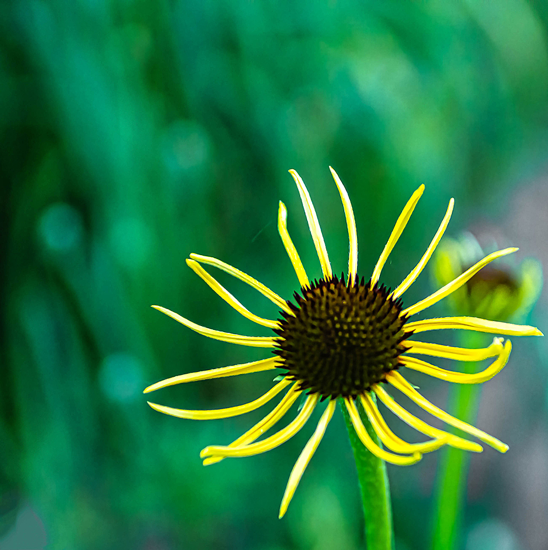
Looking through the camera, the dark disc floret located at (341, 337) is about 0.18 meters away.
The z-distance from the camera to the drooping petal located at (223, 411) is 0.17 meters.
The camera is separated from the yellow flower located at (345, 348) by 0.18 meters.
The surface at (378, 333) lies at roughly 0.18 meters from the camera.
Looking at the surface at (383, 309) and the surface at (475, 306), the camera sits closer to the surface at (383, 309).
